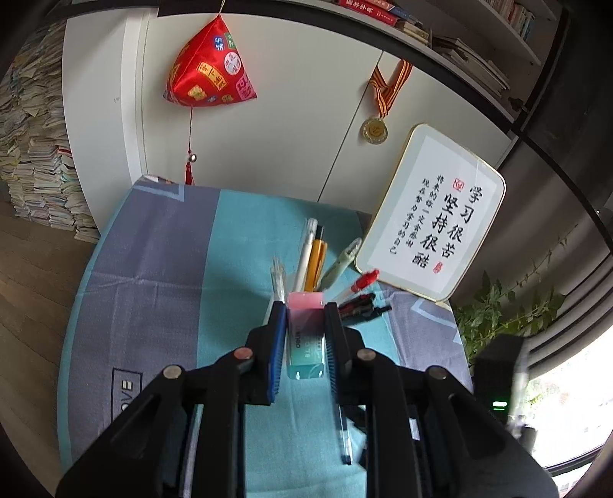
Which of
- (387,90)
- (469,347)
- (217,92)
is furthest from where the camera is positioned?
(469,347)

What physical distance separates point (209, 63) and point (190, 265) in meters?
0.324

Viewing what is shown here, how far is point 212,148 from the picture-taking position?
51.1 centimetres

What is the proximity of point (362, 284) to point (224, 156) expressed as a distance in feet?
1.675

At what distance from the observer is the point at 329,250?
363mm

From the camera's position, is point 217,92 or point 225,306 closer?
point 225,306

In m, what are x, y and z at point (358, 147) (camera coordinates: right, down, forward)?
(0.128, -0.260, 0.546)

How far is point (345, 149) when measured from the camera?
1.802ft

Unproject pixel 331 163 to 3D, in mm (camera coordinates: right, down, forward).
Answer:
(60, -225, 582)

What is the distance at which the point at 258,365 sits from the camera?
0.075 m

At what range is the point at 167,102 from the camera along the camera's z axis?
0.394 m

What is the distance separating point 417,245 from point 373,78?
1.232 feet

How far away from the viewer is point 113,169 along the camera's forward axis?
17.29 inches

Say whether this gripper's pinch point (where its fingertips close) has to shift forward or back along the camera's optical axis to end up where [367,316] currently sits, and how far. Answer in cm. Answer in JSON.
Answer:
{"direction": "forward", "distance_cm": 4.3}

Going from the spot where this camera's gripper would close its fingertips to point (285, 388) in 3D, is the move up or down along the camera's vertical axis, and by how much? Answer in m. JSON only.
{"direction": "down", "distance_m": 0.113}

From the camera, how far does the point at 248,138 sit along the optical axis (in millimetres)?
505

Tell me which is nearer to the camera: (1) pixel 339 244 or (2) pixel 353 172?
(1) pixel 339 244

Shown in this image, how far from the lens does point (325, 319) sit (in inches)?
4.41

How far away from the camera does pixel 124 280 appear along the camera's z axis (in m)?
0.226

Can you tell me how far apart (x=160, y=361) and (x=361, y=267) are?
0.966 ft

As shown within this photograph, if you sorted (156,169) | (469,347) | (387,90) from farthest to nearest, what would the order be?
1. (156,169)
2. (469,347)
3. (387,90)

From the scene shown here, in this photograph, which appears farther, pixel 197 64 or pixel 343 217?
pixel 343 217

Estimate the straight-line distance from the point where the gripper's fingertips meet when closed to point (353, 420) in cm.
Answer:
13.3

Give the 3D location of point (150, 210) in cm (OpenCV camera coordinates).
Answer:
(-24.5, -6.2, 30.3)

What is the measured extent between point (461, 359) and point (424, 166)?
1.028ft

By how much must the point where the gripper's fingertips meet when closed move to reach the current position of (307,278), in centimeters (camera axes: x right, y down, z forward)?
(-0.1, -1.0, 7.4)

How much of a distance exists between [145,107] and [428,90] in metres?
0.684
